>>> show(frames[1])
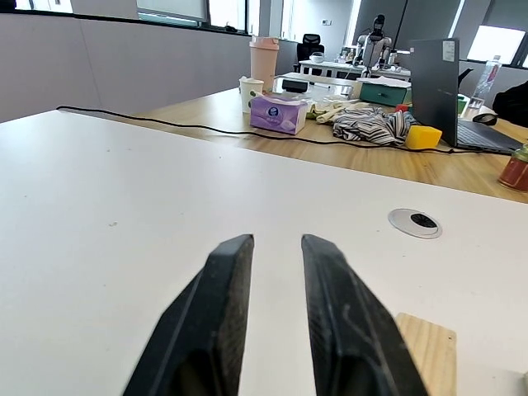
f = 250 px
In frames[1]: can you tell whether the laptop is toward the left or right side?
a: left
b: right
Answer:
b
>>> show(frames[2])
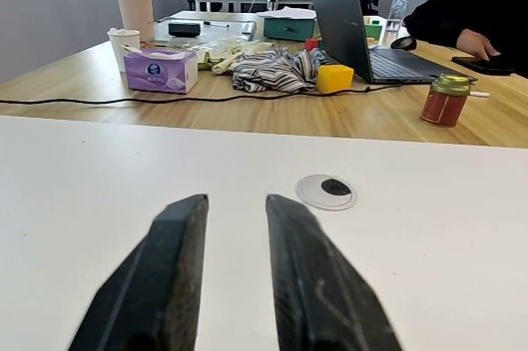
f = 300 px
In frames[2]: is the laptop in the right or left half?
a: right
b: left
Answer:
a
